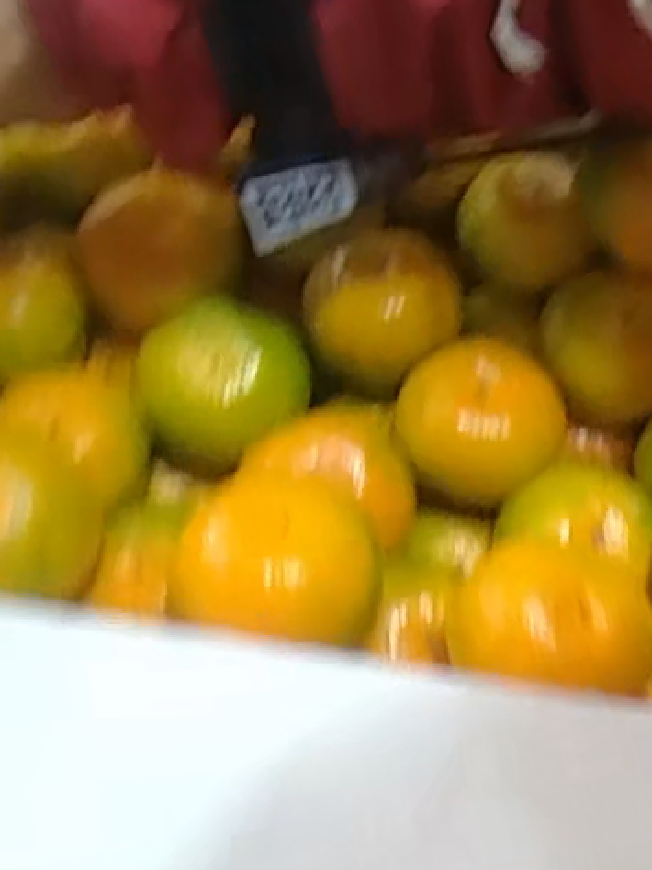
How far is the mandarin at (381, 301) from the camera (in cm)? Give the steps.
Opposite edges: (383, 228), (383, 397)
Physical size ~ 6.8 cm
Size in pixels = 397 - 228 = 169 px
Focal length ~ 1100 px
Depth = focal length * physical size / size in pixels = 1100 * 6.8 / 169 = 44.3 cm
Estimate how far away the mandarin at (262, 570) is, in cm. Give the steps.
Opposite edges: (171, 569), (379, 569)
Physical size ~ 6.8 cm
Size in pixels = 379 - 171 = 208 px
Depth = focal length * physical size / size in pixels = 1100 * 6.8 / 208 = 36.0 cm
